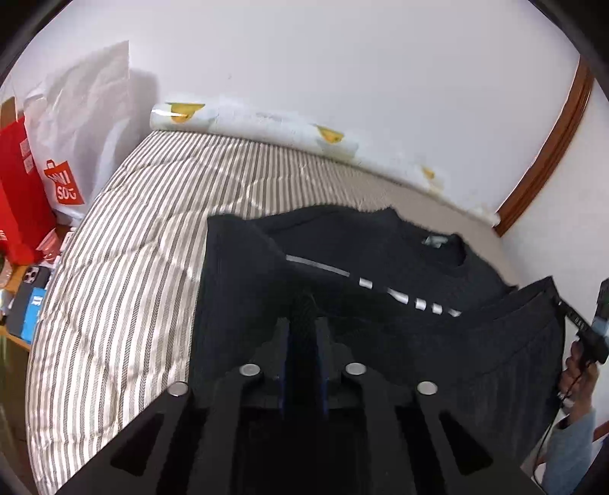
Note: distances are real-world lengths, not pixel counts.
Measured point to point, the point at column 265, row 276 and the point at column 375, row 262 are 124 mm apart.
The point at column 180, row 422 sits 48 mm from the camera.
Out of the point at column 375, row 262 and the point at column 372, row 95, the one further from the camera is the point at column 372, row 95.
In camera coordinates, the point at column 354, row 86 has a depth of 306 mm.
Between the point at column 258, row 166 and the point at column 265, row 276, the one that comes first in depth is the point at column 265, row 276.
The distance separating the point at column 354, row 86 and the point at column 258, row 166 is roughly 226 mm.
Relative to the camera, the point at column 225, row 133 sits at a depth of 301 mm.
